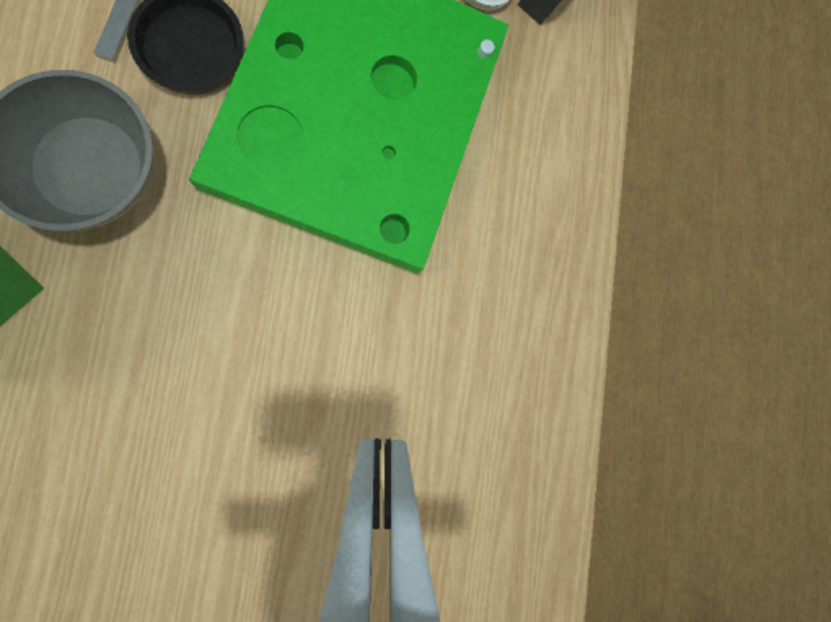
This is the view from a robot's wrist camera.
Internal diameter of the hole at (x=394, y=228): 2cm
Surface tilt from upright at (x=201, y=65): 90 deg
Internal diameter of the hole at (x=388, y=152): 1cm
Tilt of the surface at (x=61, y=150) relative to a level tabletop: 0 deg
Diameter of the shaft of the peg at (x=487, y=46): 1cm
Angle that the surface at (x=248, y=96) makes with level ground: 0 deg
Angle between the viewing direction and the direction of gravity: 12 deg
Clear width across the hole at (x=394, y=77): 3cm
